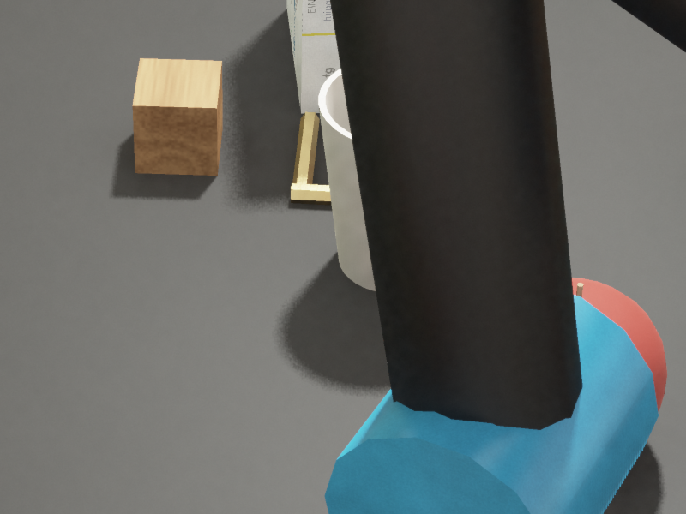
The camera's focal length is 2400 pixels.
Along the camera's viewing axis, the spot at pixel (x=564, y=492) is 0.769 meters out.
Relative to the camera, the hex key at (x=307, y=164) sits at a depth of 1.139 meters.
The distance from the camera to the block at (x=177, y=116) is 1.123 meters.
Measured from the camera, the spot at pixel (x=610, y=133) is 1.179 meters away.
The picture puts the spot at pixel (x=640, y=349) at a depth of 0.959 meters.
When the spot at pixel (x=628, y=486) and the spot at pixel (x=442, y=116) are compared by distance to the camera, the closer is the spot at pixel (x=442, y=116).
